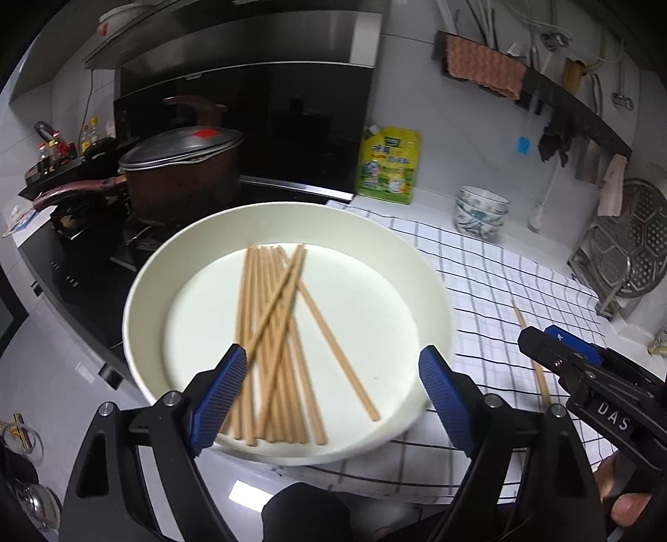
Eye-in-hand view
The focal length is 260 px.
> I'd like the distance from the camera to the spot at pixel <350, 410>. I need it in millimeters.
182
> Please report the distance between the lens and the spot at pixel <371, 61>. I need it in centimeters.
34.6
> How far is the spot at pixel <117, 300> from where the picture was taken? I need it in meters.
0.252
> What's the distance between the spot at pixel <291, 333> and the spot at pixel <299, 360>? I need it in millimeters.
29
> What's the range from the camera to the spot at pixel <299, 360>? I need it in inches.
8.3
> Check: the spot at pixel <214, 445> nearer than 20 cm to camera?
yes
